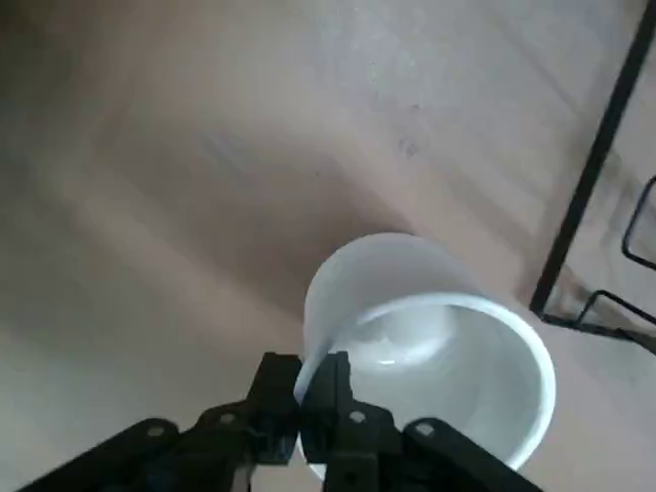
Prompt: The spot at pixel (46, 456) is how far from the camera (cm)?
Response: 28.1

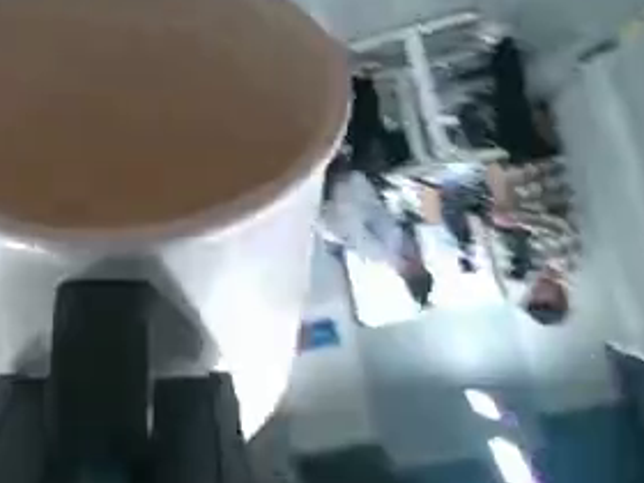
Prompt: The spot at pixel (518, 468) is how far from the camera (cm)?
Response: 662.6

